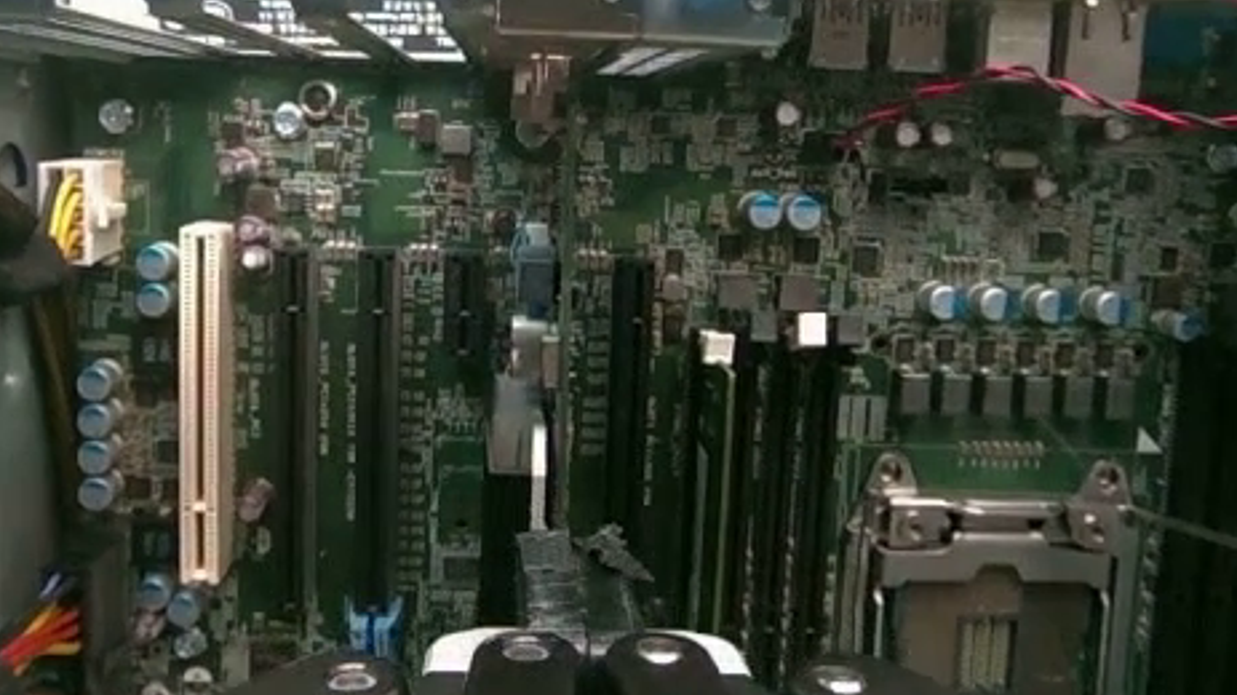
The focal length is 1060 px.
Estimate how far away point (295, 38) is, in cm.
22.4
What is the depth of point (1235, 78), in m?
0.254
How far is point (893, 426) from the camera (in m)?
0.263
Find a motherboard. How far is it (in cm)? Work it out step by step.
Position in the image: (802, 327)
Endpoints: (80, 352), (1173, 376)
Apparent size = √((1173 - 80)² + (376 - 352)²) = 1093 px
Physical size ≈ 27.2 cm
Depth = focal length × physical size / apparent size = 1060 × 27.2 / 1093 = 26.4 cm
